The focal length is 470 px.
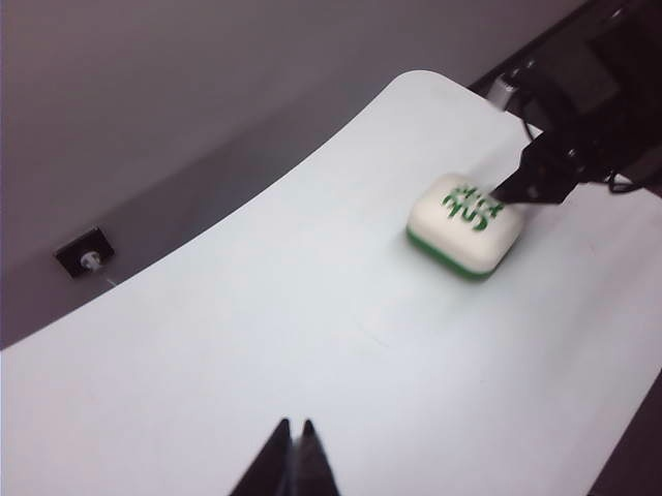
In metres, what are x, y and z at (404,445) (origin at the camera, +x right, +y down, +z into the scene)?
(0.056, 0.169, 0.403)

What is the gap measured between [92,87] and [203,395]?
1.620ft

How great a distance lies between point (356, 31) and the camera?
1.020 meters

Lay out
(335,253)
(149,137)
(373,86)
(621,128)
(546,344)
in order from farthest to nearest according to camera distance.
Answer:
(373,86), (149,137), (335,253), (546,344), (621,128)

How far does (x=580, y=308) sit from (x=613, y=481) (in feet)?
2.656

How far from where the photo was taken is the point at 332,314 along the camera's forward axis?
473 mm

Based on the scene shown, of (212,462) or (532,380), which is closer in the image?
(212,462)

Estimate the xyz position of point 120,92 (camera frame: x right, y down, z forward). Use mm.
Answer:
(-328, -235, 707)

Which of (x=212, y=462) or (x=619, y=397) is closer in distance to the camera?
(x=212, y=462)

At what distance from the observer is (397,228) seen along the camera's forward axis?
1.756 feet

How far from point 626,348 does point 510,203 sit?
0.588ft

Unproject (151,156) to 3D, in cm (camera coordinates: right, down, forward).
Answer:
(-33.2, -16.4, 83.0)

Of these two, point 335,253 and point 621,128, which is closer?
point 621,128

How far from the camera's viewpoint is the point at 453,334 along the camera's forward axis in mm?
463

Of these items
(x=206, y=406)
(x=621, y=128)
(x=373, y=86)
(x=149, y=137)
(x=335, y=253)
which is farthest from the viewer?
(x=373, y=86)

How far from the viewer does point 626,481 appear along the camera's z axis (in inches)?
41.16

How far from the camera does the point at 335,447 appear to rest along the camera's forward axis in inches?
15.78

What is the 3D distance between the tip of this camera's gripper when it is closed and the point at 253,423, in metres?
0.343

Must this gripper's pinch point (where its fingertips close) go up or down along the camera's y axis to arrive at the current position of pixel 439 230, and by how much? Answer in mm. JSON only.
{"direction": "up", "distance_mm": 57}

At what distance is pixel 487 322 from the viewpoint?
18.56 inches

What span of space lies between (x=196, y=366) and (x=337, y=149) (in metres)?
0.318

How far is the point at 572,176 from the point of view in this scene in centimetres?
41.2

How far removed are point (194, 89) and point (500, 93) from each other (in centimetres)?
55.8

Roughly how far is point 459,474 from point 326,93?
2.920ft

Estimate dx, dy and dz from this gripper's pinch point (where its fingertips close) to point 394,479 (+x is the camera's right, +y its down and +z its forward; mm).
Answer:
(54, 152, 293)

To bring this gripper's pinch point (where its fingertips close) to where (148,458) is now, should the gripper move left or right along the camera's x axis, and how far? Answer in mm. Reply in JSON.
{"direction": "left", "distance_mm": 150}

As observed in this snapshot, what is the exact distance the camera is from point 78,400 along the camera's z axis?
1.378ft
